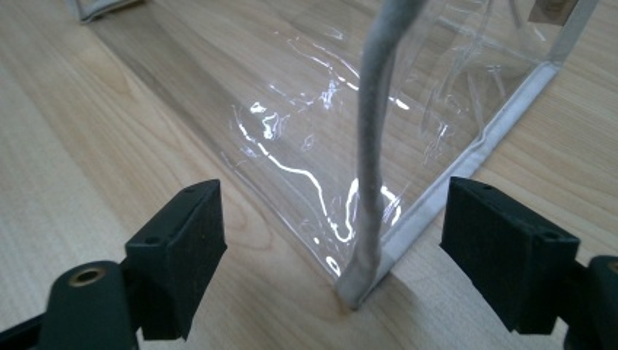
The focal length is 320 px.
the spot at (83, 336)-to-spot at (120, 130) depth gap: 11 cm
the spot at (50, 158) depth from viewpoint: 14 cm
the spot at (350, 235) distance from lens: 13 cm
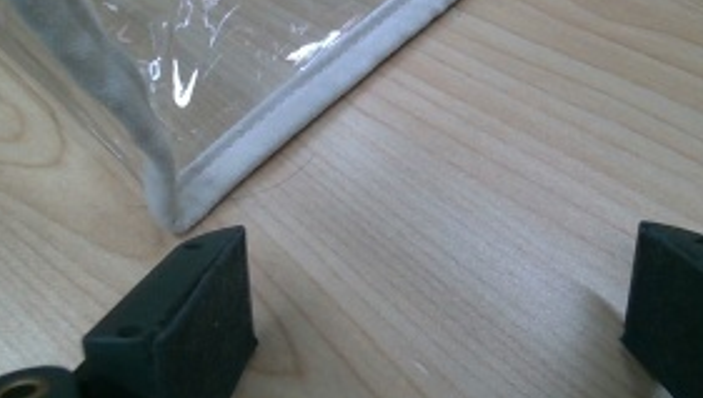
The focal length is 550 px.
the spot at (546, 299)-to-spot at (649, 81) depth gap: 3 cm
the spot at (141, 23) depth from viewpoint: 15 cm
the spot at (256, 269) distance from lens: 11 cm
